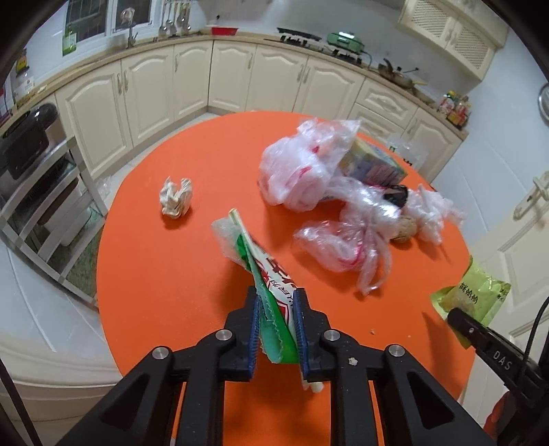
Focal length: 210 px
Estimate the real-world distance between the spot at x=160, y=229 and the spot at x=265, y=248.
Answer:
The distance separating the spot at x=160, y=229 and the spot at x=265, y=248 is roughly 0.103 m.
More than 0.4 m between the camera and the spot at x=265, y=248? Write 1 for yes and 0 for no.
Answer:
0
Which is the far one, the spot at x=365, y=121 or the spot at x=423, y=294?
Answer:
Of the spot at x=365, y=121 and the spot at x=423, y=294, the one with the larger depth is the spot at x=365, y=121.
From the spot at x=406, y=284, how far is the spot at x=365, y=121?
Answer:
The 3D distance between the spot at x=406, y=284 and the spot at x=365, y=121 comes to 1.395 m.
